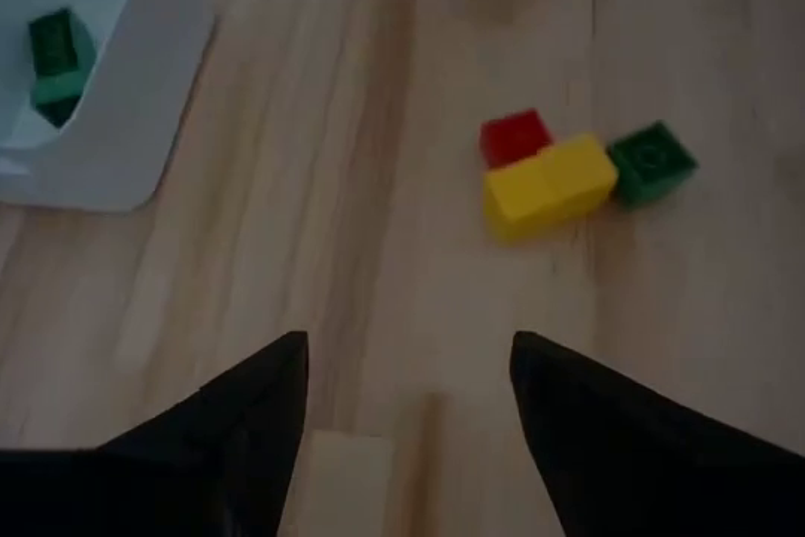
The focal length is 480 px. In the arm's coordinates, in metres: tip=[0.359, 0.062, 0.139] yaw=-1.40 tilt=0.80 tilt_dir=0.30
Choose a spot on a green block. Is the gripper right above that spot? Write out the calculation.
Green block: at (656, 163)
Spot straight below the gripper: (432, 432)
Gap right in the image ≈ 0.120 m
Gap up in the image ≈ 0.126 m
Image right, in the arm's axes = (cos(yaw), sin(yaw)) = (cos(-1.40), sin(-1.40)) = (0.170, -0.985)
Image up, in the arm's axes = (-sin(yaw), cos(yaw)) = (0.985, 0.170)
Move = gap right × image right + gap up × image up = 0.120 × (0.170, -0.985) + 0.126 × (0.985, 0.170) = (0.145, -0.097) m
New position = tip + move = (0.359, 0.062) + (0.145, -0.097) = (0.504, -0.035) m
Distance to move = √(0.145² + (-0.097)²) = 0.174 m
Lined up (within 0.02 m)? 0.174 ≥ 0.02, so no
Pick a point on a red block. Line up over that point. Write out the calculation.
Red block: at (516, 136)
Spot straight below the gripper: (432, 432)
Gap right in the image ≈ 0.053 m
Gap up in the image ≈ 0.150 m
Image right, in the arm's axes = (cos(yaw), sin(yaw)) = (cos(-1.40), sin(-1.40)) = (0.170, -0.985)
Image up, in the arm's axes = (-sin(yaw), cos(yaw)) = (0.985, 0.170)
Move = gap right × image right + gap up × image up = 0.053 × (0.170, -0.985) + 0.150 × (0.985, 0.170) = (0.157, -0.027) m
New position = tip + move = (0.359, 0.062) + (0.157, -0.027) = (0.516, 0.035) m
Distance to move = √(0.157² + (-0.027)²) = 0.159 m
Already lined up (within 0.02 m)? 0.159 ≥ 0.02, so no
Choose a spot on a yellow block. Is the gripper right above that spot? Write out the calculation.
Yellow block: at (543, 191)
Spot straight below the gripper: (432, 432)
Gap right in the image ≈ 0.060 m
Gap up in the image ≈ 0.108 m
Image right, in the arm's axes = (cos(yaw), sin(yaw)) = (cos(-1.40), sin(-1.40)) = (0.170, -0.985)
Image up, in the arm's axes = (-sin(yaw), cos(yaw)) = (0.985, 0.170)
Move = gap right × image right + gap up × image up = 0.060 × (0.170, -0.985) + 0.108 × (0.985, 0.170) = (0.117, -0.041) m
New position = tip + move = (0.359, 0.062) + (0.117, -0.041) = (0.476, 0.021) m
Distance to move = √(0.117² + (-0.041)²) = 0.124 m
Lined up (within 0.02 m)? 0.124 ≥ 0.02, so no
